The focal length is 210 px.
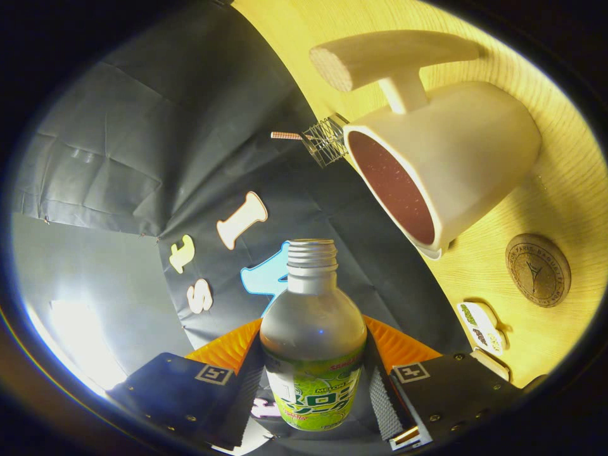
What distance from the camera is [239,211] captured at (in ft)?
2.827

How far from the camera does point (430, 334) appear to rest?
43.7cm

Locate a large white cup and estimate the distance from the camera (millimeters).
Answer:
(460,158), 49 millimeters

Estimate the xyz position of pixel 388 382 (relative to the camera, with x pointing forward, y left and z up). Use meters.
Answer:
(0.057, -0.034, -0.073)

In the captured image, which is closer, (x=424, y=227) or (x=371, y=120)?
(x=371, y=120)

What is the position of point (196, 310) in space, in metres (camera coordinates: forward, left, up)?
(0.893, 0.567, -0.477)

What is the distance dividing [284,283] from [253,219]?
1.035ft

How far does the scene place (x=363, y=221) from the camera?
611mm

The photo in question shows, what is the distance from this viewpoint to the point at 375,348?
88 millimetres

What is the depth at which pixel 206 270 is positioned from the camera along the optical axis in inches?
35.20

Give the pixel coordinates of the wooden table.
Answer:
[562, 209]

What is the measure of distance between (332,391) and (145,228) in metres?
1.481

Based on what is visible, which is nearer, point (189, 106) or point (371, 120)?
point (371, 120)

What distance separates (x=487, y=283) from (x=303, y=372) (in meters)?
0.244

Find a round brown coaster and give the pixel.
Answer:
(537, 270)

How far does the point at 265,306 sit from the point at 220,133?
0.836 metres

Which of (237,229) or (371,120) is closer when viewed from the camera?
(371,120)

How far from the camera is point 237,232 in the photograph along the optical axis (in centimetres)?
84.1

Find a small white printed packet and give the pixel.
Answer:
[481, 326]

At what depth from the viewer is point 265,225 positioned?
778mm

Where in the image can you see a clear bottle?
[313, 329]

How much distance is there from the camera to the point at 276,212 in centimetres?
76.7
